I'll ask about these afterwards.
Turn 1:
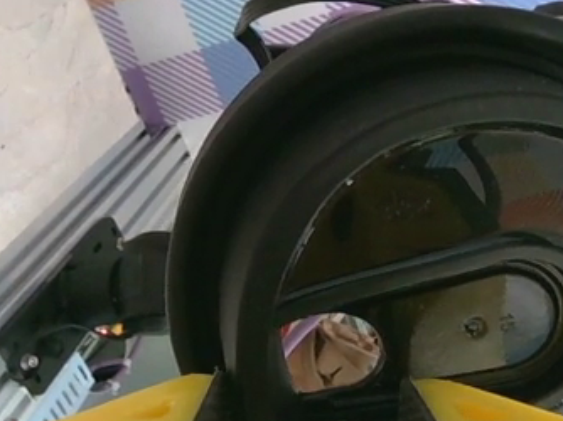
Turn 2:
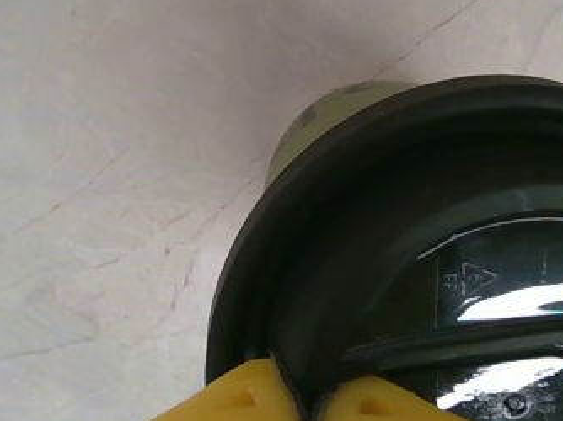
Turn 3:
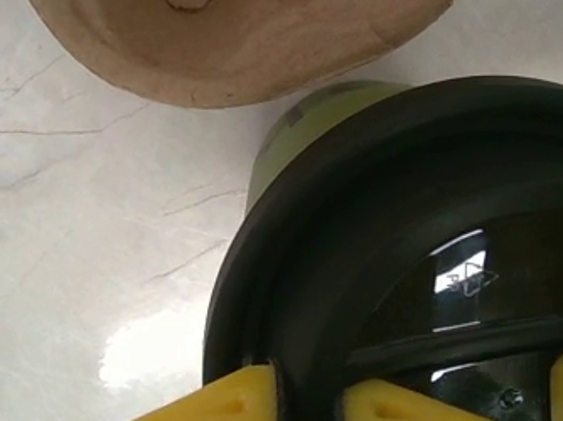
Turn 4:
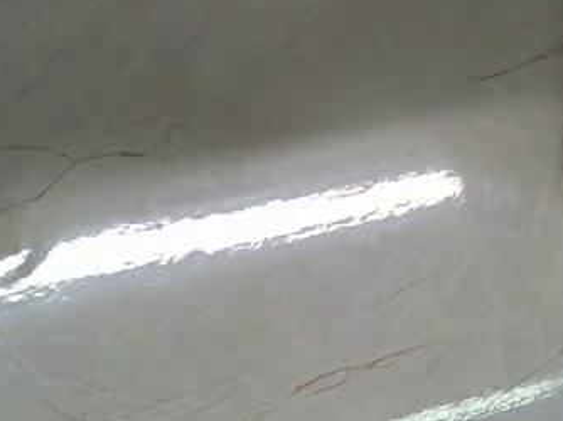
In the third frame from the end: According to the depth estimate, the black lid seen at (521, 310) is 8.7 cm from the camera.
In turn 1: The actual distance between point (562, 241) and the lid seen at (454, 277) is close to 1.6 cm.
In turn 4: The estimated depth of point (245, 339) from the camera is 14.2 cm.
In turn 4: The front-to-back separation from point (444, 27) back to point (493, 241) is 2.4 cm.
